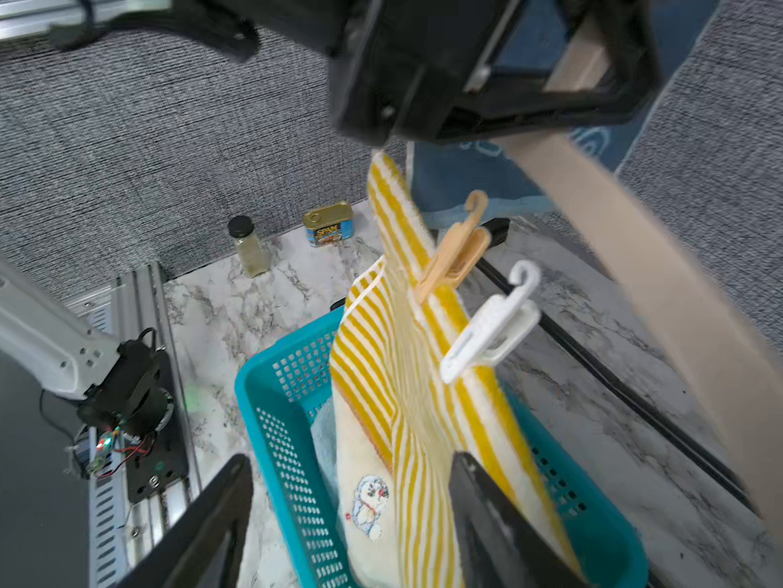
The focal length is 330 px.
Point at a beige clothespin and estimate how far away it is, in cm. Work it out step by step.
Pixel: (464, 245)
Opposite edges: (442, 242), (475, 262)
Size in pixels = sqrt((475 - 442)^2 + (262 - 242)^2) = 39 px
Physical size ≈ 2.3 cm
Distance = focal length * physical size / size in pixels = 330 * 2.3 / 39 = 19.5 cm
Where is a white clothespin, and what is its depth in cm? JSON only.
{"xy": [487, 329], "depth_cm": 14.3}
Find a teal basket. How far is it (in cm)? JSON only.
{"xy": [283, 380], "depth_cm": 43.8}
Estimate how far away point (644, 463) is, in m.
0.404
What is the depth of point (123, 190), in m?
0.572
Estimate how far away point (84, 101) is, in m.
0.480
